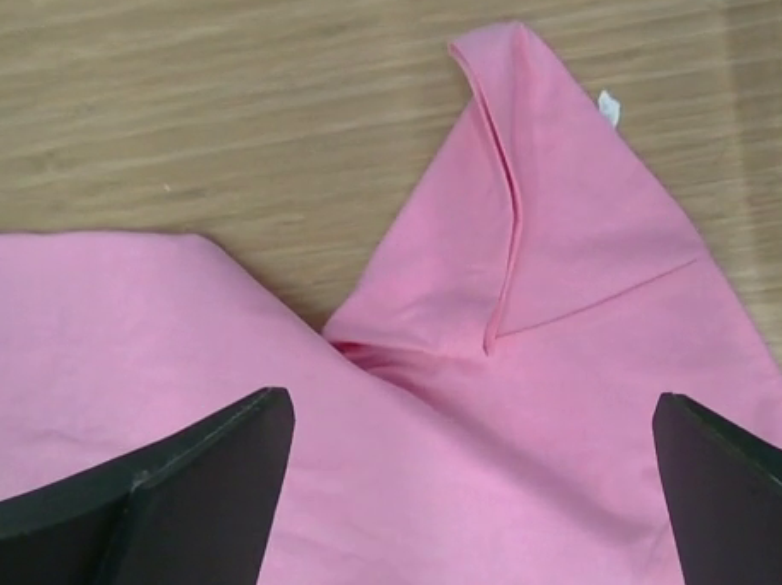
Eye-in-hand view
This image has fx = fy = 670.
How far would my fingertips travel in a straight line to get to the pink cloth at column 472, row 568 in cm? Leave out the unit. 24.3
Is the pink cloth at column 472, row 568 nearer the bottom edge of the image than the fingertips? yes
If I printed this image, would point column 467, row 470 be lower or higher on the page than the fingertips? lower
